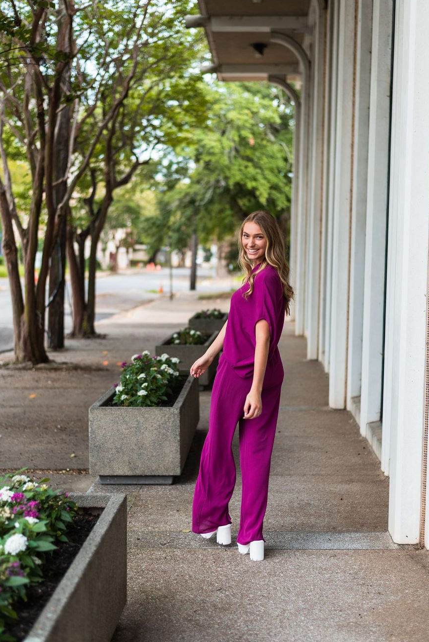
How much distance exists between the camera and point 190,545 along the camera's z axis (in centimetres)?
488

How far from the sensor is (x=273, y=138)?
99.9 ft

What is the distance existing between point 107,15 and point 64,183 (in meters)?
2.95

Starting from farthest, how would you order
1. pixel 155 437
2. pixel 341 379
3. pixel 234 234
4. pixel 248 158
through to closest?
pixel 234 234
pixel 248 158
pixel 341 379
pixel 155 437

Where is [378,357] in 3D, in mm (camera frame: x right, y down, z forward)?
(1458, 322, 7581)

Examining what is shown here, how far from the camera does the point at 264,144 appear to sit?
97.7 feet

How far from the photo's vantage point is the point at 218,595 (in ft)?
13.7

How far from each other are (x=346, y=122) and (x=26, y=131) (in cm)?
568

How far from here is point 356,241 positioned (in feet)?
28.6

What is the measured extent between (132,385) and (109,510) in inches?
116

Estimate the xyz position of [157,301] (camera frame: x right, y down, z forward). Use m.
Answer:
(-2.33, -0.80, 35.20)

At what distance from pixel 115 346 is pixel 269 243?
41.0 feet

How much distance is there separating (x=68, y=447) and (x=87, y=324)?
1122cm

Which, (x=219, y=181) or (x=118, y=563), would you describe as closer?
(x=118, y=563)

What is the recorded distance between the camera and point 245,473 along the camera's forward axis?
15.2 feet

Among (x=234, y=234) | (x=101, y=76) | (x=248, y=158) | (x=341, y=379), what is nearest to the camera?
(x=341, y=379)

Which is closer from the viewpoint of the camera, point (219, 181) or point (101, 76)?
point (101, 76)

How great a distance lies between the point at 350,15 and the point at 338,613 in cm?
699

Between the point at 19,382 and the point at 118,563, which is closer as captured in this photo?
the point at 118,563

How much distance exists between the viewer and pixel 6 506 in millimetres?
3388

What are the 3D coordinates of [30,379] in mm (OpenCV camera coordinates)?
(-2618, 833, 12172)

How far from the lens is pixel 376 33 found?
24.1 ft

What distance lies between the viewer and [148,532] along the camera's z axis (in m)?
5.12
